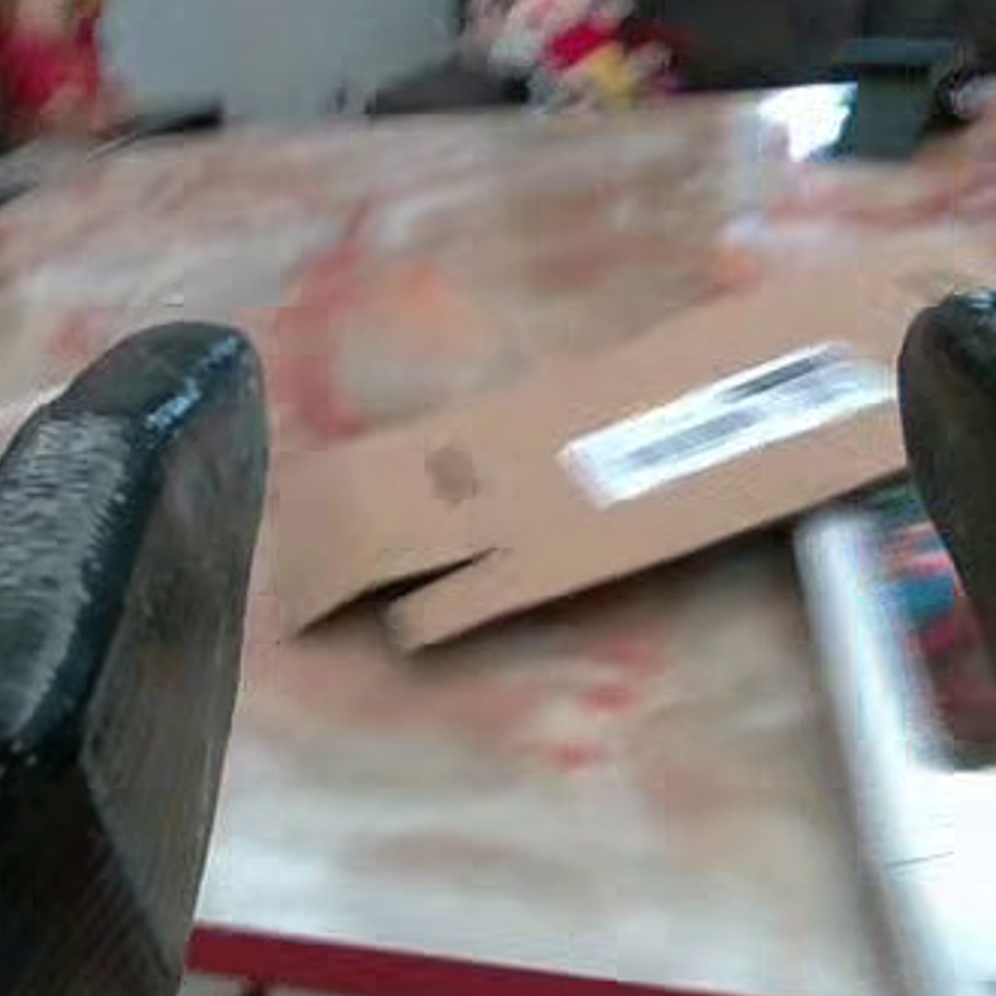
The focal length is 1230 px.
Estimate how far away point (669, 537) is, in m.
0.339
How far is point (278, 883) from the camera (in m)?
0.276
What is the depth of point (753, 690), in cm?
30.9
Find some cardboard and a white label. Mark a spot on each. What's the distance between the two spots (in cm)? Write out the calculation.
Cardboard: at (482, 504), depth ~ 37.9 cm
White label: at (810, 389), depth ~ 38.9 cm
Offset across the image ~ 11.0 cm
Depth offset = 38.9 - 37.9 = 1.0 cm
Straight-line distance = sqrt(offset across the image**2 + depth offset**2) = sqrt(11.0**2 + 1.0**2) = 11.0 cm
